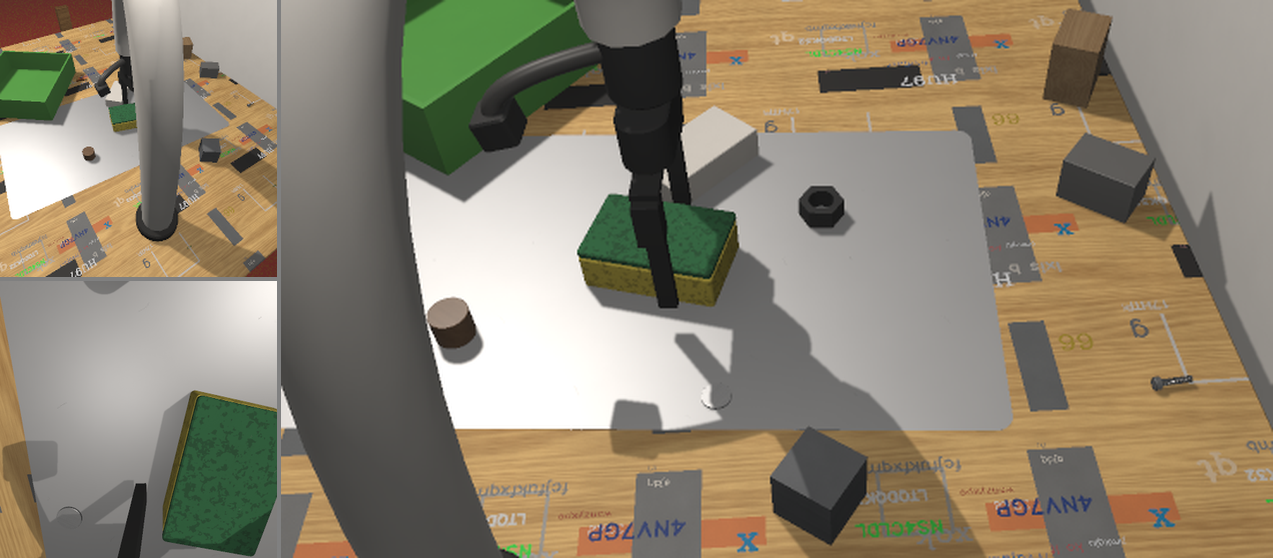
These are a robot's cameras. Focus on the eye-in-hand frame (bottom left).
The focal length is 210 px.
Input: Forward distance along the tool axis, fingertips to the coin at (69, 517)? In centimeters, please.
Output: 1.9
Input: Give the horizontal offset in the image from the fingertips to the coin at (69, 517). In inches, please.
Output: 4.8 to the left
